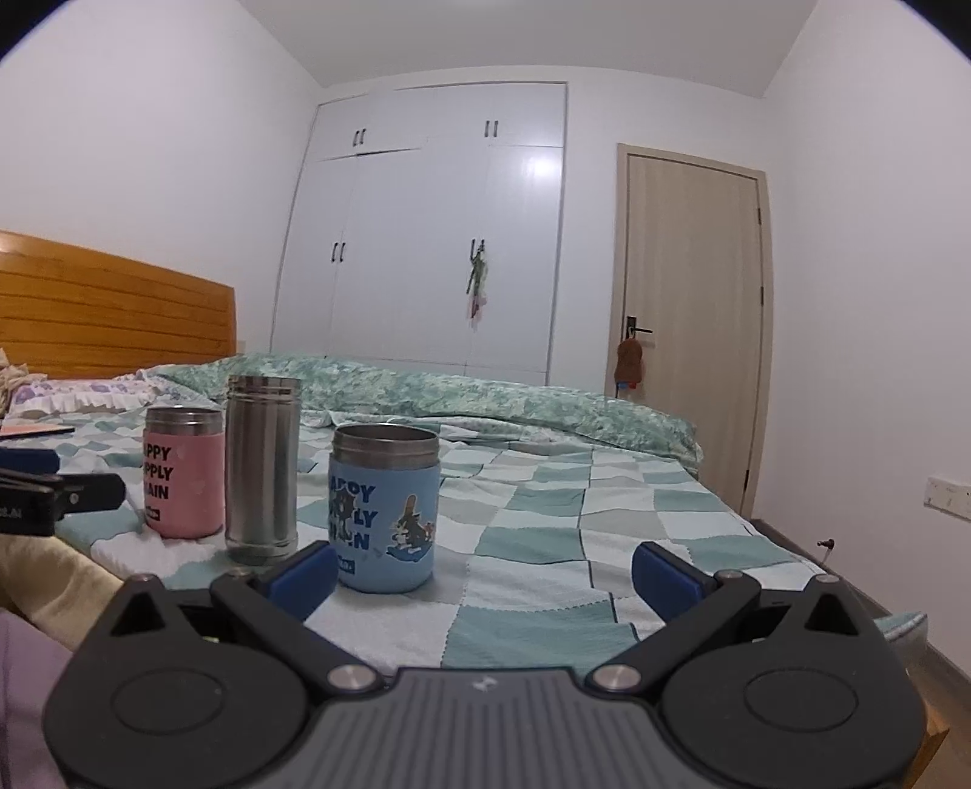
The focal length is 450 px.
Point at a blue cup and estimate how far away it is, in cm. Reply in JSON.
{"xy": [386, 507], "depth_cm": 29.6}
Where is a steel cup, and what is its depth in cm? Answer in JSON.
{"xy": [263, 471], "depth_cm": 31.7}
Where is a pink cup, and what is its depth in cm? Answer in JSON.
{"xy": [182, 483], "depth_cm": 32.8}
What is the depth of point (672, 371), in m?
2.267
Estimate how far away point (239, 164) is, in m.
1.972
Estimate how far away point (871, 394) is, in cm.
127.4
